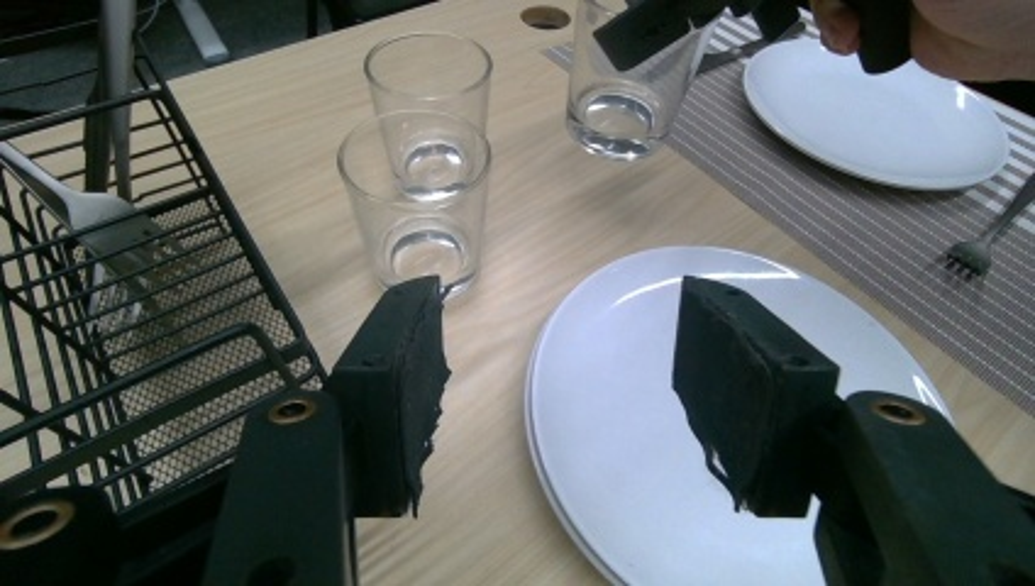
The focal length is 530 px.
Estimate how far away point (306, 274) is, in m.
0.31
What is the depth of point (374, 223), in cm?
25.3
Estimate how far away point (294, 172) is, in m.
0.37
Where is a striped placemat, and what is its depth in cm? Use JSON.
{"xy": [882, 230], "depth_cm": 36.4}
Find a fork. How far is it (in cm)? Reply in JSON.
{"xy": [967, 255], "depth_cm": 34.8}
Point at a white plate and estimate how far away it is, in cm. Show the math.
Pixel: (897, 128)
Opposite edges: (746, 87), (1008, 148)
Span in the image = sqrt((1008 - 746)**2 + (148 - 87)**2) = 269 px
Real span ~ 19.8 cm
Depth = focal length * real span / span in the image = 530 * 19.8 / 269 = 39.0 cm
